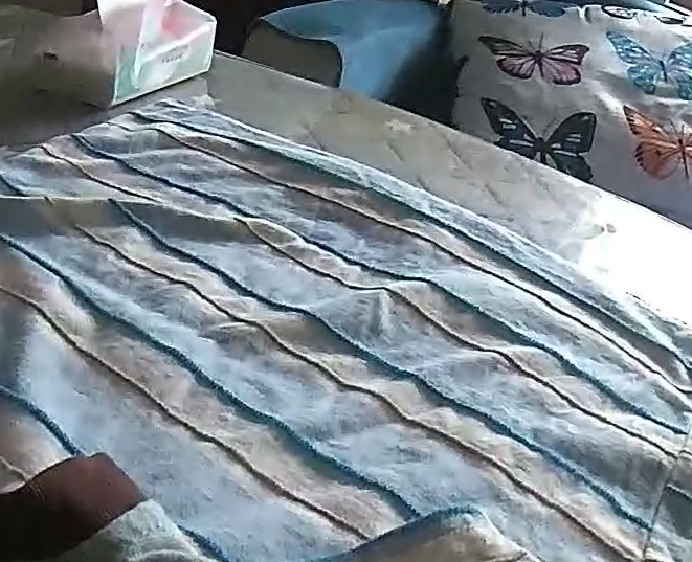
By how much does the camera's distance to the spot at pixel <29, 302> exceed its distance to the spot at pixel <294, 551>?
It's 8.8 centimetres deeper.
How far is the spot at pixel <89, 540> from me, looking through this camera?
The camera is 15.0 centimetres from the spot at pixel <89, 540>.
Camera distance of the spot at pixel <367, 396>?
Looks like 31.5 centimetres.
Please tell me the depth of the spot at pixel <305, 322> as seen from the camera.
35.2 centimetres or so.
